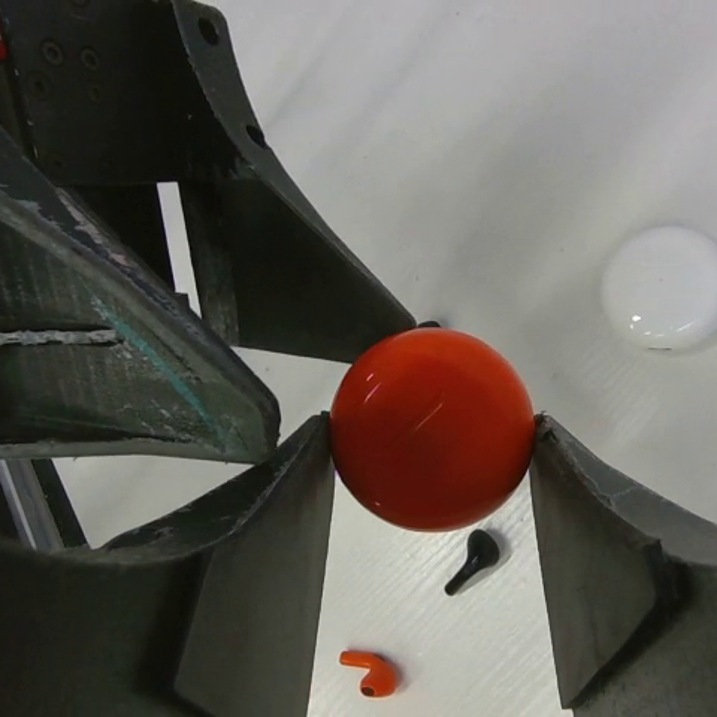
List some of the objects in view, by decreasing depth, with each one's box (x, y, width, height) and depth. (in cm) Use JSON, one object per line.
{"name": "orange earbud", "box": [339, 650, 60, 48], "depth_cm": 25.4}
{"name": "black earbud", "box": [445, 530, 55, 66], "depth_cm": 24.5}

